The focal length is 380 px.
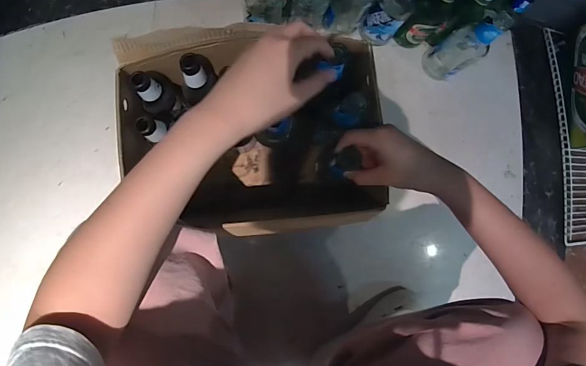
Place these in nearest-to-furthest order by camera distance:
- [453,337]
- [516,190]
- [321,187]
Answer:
[453,337], [321,187], [516,190]

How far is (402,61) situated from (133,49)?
535 mm

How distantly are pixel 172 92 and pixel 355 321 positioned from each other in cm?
54.9

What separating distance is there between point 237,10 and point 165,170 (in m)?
0.549

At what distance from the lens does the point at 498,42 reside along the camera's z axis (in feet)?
2.508

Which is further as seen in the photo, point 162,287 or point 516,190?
point 516,190

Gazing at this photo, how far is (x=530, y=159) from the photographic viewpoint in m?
0.767

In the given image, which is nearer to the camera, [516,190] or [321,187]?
[321,187]

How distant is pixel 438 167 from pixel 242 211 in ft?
1.632

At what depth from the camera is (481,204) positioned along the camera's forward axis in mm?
362

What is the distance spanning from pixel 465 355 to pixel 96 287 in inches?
12.77

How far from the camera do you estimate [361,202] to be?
2.188 feet

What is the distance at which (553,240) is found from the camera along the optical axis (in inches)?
30.13

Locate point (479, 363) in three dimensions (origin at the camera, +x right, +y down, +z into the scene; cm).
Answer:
(17.3, 15.8, 28.7)

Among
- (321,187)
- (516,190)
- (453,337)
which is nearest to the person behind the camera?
(453,337)

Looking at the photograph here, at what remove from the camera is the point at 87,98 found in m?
0.694

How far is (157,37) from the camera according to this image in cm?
44.9

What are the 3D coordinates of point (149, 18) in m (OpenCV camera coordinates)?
(-0.292, -0.354, 0.706)

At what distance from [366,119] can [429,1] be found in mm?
284

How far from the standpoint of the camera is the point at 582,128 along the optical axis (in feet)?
2.246

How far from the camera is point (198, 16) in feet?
2.326

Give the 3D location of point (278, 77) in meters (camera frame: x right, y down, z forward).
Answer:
(-0.011, -0.086, 0.302)
